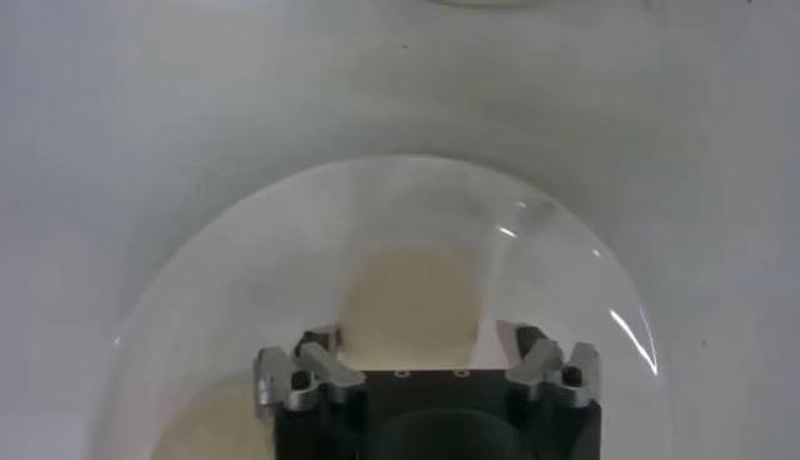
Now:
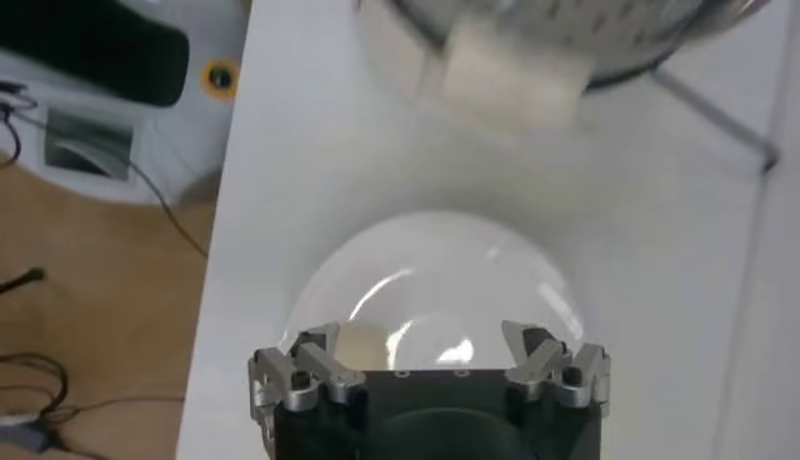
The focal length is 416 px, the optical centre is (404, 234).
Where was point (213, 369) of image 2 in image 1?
out of view
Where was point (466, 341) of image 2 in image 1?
hidden
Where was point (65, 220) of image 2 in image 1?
out of view
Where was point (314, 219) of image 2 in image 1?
[158, 180]
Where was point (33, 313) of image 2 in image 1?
out of view
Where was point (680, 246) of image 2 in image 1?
out of view
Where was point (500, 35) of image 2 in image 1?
out of view
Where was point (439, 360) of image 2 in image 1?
hidden
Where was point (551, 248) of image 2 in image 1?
[594, 213]
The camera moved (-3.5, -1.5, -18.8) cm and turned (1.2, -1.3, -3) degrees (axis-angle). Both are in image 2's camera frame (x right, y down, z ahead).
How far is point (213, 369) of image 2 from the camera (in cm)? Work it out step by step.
In image 1: out of view, so can't triangulate
Depth: about 40.1 cm
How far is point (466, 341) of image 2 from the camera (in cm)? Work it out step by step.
In image 1: hidden, so can't triangulate
Depth: about 42.3 cm
